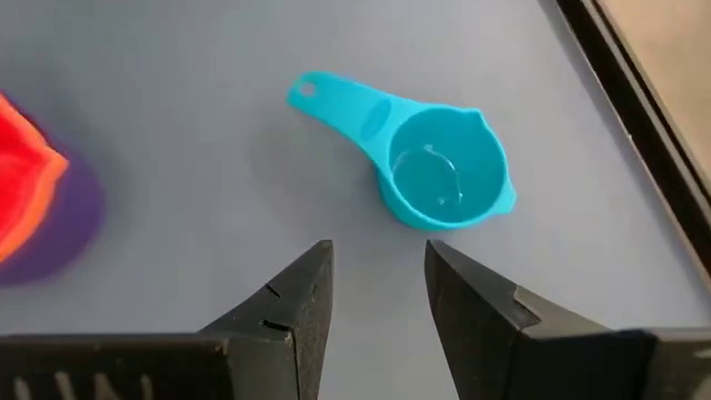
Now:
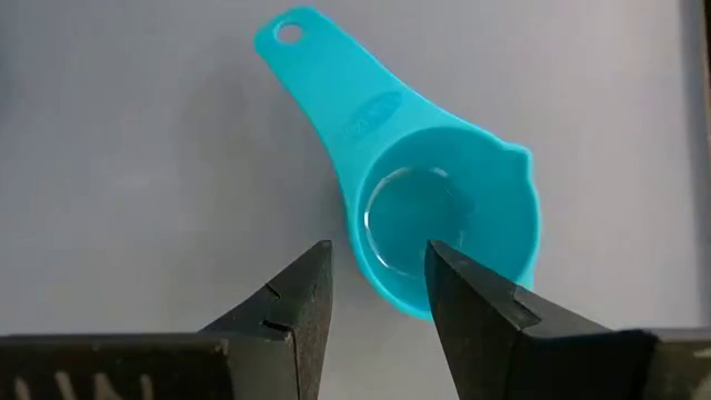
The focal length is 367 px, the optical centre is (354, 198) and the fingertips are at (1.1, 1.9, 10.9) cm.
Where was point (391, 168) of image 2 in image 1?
[398, 151]
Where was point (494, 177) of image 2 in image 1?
[464, 135]
